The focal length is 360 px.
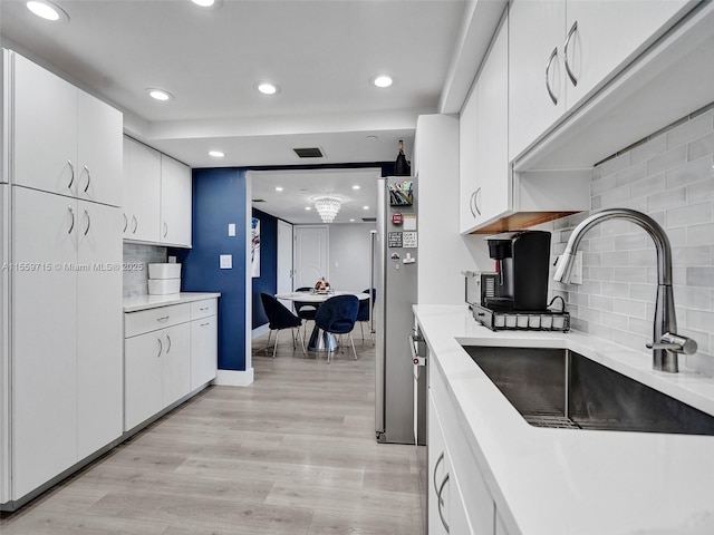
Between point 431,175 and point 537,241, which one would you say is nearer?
point 537,241

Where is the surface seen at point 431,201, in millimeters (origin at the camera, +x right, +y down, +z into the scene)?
(494, -442, 2389)

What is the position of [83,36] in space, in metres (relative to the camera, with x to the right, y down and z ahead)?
(-1.42, -1.20, 1.86)

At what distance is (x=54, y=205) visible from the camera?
6.14 feet

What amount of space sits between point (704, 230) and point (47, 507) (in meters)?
2.84

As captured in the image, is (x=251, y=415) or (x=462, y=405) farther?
(x=251, y=415)

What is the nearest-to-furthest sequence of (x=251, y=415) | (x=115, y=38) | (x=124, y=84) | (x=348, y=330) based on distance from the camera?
(x=115, y=38)
(x=124, y=84)
(x=251, y=415)
(x=348, y=330)

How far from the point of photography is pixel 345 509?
1759 millimetres

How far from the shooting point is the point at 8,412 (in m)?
1.66

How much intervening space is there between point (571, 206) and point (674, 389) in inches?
30.9

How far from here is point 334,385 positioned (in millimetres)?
3662

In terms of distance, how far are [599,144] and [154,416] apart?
3.20m

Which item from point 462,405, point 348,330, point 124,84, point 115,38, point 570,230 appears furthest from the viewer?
point 348,330

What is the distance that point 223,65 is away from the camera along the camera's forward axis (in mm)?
2131

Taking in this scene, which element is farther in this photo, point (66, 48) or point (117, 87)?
point (117, 87)

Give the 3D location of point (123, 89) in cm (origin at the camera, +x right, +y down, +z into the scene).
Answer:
(-158, -120, 243)

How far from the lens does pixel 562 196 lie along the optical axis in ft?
4.52

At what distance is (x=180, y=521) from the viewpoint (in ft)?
5.50

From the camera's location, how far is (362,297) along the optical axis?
18.8 ft

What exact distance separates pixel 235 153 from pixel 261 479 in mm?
2618

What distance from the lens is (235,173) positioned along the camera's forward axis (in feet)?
12.1

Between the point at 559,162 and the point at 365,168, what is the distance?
2407mm

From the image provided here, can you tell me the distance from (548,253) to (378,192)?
1339 mm
